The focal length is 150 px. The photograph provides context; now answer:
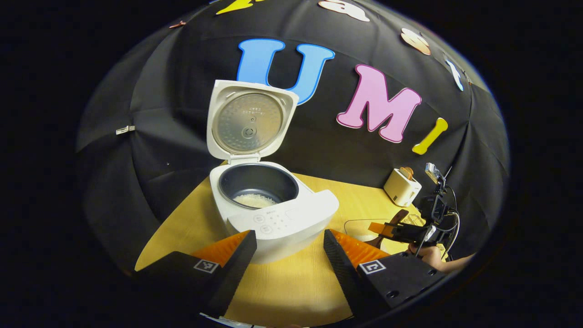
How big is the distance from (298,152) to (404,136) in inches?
20.68

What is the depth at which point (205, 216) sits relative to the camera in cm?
36.3

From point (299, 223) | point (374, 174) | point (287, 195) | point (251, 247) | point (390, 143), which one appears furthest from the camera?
point (374, 174)

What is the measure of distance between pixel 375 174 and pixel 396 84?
532 millimetres

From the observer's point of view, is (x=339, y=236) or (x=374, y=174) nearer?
(x=339, y=236)

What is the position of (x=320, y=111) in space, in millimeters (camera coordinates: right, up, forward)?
(109, 239, 496)

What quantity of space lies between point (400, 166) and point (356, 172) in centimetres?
28.6

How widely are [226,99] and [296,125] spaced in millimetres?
309

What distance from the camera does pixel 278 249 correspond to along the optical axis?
0.221m

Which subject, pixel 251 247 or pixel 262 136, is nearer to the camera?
pixel 251 247

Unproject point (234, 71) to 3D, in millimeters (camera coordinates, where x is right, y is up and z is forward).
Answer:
(-203, 396, 384)

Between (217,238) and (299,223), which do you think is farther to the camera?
(217,238)

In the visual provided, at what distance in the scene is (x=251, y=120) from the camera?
367 mm

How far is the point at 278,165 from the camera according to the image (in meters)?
0.482

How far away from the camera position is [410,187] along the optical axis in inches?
22.17

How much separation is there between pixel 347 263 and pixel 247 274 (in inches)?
11.09

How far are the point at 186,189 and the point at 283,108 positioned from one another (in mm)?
693

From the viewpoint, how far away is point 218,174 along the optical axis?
1.137 feet

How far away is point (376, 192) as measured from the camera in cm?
74.2

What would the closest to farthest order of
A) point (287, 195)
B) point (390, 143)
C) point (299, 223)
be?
point (299, 223), point (287, 195), point (390, 143)

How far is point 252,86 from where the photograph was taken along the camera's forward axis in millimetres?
287

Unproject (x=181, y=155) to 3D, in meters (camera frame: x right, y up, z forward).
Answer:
(-0.535, 0.072, 0.569)

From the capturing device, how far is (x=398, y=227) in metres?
0.236
